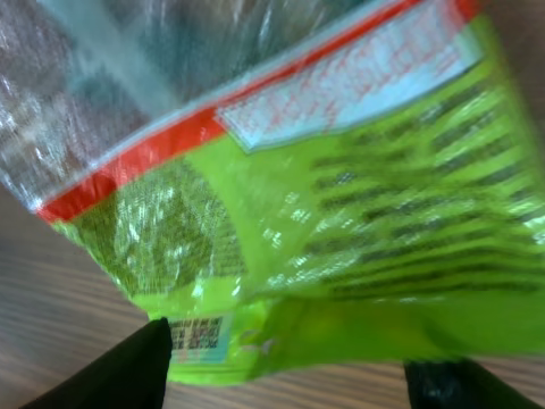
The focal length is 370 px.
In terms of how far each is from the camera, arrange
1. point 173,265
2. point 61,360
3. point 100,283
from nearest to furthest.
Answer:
point 173,265, point 100,283, point 61,360

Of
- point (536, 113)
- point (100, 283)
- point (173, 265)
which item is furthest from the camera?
point (100, 283)

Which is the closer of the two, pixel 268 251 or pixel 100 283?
pixel 268 251

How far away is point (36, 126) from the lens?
0.125m

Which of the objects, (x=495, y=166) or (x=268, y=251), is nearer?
(x=495, y=166)

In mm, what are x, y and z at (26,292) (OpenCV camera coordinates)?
(-127, 45, 193)

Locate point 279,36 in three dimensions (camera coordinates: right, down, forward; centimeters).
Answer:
(0.2, -3.6, 7.8)

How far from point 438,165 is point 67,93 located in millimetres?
107

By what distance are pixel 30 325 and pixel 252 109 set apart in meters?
0.204

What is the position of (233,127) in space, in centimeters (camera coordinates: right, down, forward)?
(-0.9, -1.9, 9.0)

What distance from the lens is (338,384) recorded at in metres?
0.139

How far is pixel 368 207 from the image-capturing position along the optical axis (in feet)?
0.293

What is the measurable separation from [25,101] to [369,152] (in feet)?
0.368

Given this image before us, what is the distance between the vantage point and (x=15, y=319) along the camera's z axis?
21.5 centimetres

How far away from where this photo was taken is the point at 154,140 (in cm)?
10.4

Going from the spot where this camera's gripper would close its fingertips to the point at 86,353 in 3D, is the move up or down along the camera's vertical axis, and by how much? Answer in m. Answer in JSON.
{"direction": "down", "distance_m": 0.047}

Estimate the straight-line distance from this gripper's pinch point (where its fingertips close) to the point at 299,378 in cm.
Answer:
6.3

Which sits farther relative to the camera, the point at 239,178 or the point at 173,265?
the point at 173,265

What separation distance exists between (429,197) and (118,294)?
13.7 centimetres

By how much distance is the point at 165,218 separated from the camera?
112 mm

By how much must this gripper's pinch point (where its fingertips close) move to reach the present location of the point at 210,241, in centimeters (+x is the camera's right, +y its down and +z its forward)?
(-2.2, -2.4, 1.4)

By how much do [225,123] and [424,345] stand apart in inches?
2.74

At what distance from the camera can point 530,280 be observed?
0.089 meters

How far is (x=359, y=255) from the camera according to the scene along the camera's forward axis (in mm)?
96

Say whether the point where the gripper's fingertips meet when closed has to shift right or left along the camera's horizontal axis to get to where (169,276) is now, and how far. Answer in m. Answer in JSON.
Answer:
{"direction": "left", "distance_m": 0.037}

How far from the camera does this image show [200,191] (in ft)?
0.337

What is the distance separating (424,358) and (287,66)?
0.070m
